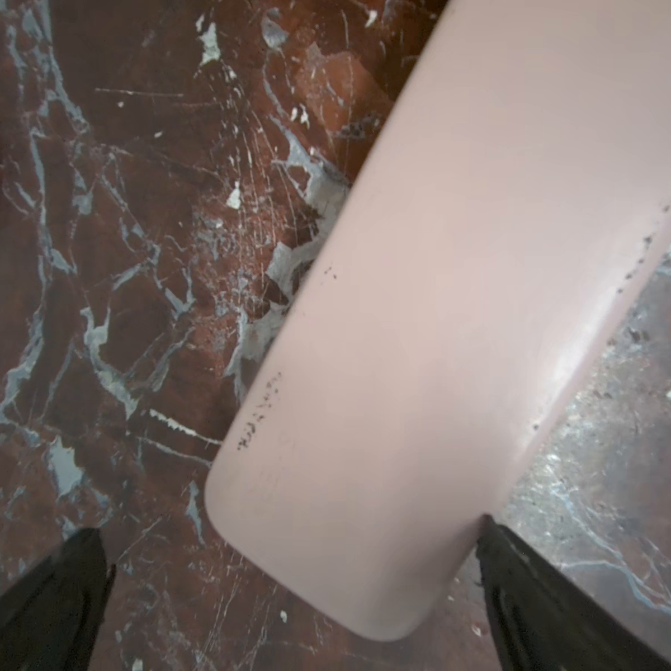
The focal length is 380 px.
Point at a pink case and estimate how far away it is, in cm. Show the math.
Position in the image: (570, 117)
Edge pixels: (351, 192), (600, 350)
Apparent span = sqrt((600 - 351)^2 + (350 - 192)^2) = 295 px
Physical span: about 6.6 cm
Distance = focal length * physical span / apparent span = 380 * 6.6 / 295 = 8.5 cm
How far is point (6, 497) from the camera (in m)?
0.16
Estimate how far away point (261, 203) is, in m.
0.13
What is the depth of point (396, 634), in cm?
9.6
